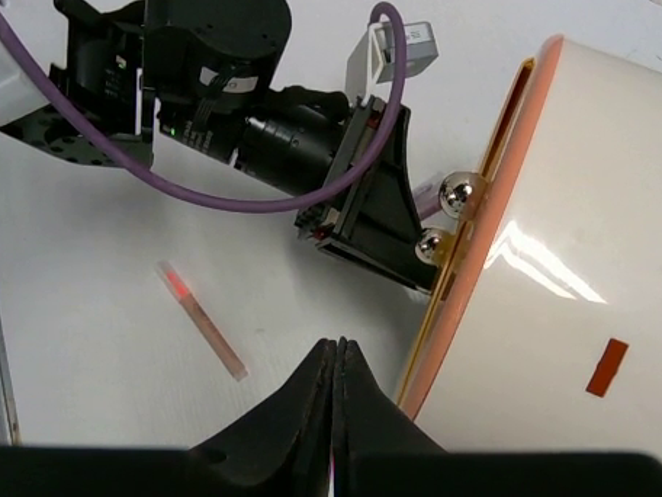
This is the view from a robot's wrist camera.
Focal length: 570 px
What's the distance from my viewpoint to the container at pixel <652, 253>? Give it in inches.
8.0 inches.
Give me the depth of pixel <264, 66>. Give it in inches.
12.0 inches.
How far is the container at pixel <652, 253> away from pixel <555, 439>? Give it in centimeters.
8.1 centimeters.
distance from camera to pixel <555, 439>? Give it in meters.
0.216 meters.
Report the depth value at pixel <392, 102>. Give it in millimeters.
352 millimeters.
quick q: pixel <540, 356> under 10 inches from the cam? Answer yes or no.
Yes.
